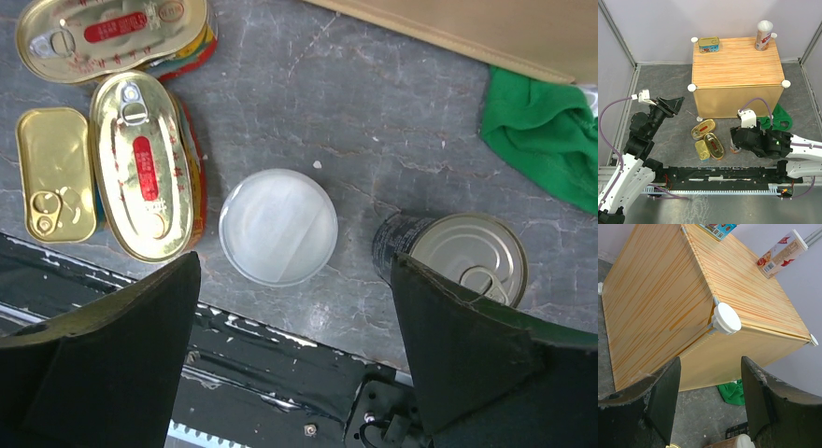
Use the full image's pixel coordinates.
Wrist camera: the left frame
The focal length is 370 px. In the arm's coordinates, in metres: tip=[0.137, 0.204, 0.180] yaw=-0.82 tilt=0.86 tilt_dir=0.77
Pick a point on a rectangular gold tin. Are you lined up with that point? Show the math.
Rectangular gold tin: pixel (54, 173)
Going straight down, the gripper lands at: (297, 252)
Offset right in the image ≈ -0.185 m
Offset up in the image ≈ 0.052 m
Image right, in the arm's axes = (cos(yaw), sin(yaw)) = (cos(-0.82), sin(-0.82)) = (0.682, -0.731)
Image up, in the arm's axes = (-sin(yaw), cos(yaw)) = (0.731, 0.682)
Move = offset right · image right + offset up · image up = -0.185 · (0.682, -0.731) + 0.052 · (0.731, 0.682) = (-0.088, 0.171) m
Target = tip + move = (0.137, 0.204) + (-0.088, 0.171) = (0.049, 0.375) m
Length of the move = √((-0.088)² + 0.171²) = 0.192 m
Lined up (within 0.02 m)? 0.192 ≥ 0.02, so no
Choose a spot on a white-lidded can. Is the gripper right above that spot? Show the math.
White-lidded can: pixel (278, 226)
Going straight down, the gripper lands at: (297, 252)
Offset right in the image ≈ -0.010 m
Offset up in the image ≈ 0.015 m
Image right, in the arm's axes = (cos(yaw), sin(yaw)) = (cos(-0.82), sin(-0.82)) = (0.682, -0.731)
Image up, in the arm's axes = (-sin(yaw), cos(yaw)) = (0.731, 0.682)
Move = offset right · image right + offset up · image up = -0.010 · (0.682, -0.731) + 0.015 · (0.731, 0.682) = (0.004, 0.018) m
Target = tip + move = (0.137, 0.204) + (0.004, 0.018) = (0.141, 0.222) m
Length of the move = √(0.004² + 0.018²) = 0.018 m
Lined up (within 0.02 m)? 0.018 < 0.02, so yes
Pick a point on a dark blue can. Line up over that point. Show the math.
Dark blue can: pixel (457, 257)
Going straight down, the gripper lands at: (297, 252)
Offset right in the image ≈ 0.097 m
Offset up in the image ≈ -0.004 m
Image right, in the arm's axes = (cos(yaw), sin(yaw)) = (cos(-0.82), sin(-0.82)) = (0.682, -0.731)
Image up, in the arm's axes = (-sin(yaw), cos(yaw)) = (0.731, 0.682)
Move = offset right · image right + offset up · image up = 0.097 · (0.682, -0.731) + (-0.004) · (0.731, 0.682) = (0.063, -0.074) m
Target = tip + move = (0.137, 0.204) + (0.063, -0.074) = (0.200, 0.130) m
Length of the move = √(0.063² + (-0.074)²) = 0.097 m
Lined up already (within 0.02 m)? 0.097 ≥ 0.02, so no
